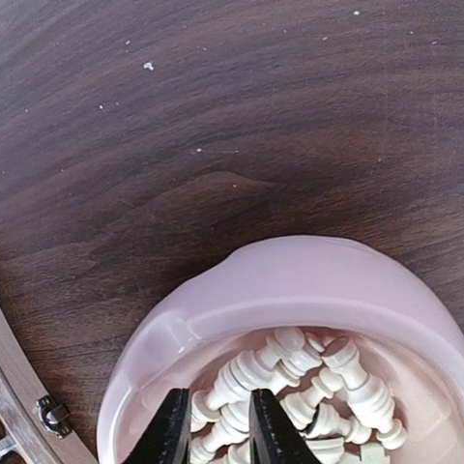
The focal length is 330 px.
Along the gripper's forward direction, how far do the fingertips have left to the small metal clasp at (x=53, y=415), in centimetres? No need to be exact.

3 centimetres

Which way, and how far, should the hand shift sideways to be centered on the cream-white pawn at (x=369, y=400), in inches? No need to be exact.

2 inches right

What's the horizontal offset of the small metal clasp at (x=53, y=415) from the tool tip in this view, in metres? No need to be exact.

0.09 metres left

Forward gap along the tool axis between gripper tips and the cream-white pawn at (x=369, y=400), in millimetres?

8 millimetres

